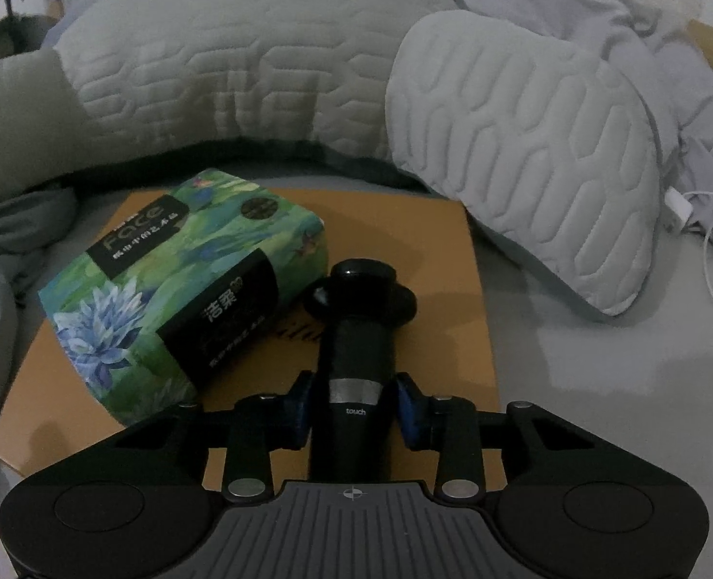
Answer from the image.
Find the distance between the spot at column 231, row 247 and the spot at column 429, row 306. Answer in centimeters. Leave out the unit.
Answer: 10.1
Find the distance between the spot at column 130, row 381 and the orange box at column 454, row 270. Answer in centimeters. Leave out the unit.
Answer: 17.0
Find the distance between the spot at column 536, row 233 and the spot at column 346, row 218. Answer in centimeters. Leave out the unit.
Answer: 12.3
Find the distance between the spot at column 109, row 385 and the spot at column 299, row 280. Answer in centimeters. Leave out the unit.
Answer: 9.3
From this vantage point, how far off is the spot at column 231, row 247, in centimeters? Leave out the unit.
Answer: 13.9
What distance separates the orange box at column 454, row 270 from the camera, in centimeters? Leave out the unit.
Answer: 20.1
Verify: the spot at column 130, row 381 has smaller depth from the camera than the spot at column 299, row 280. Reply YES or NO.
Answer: YES
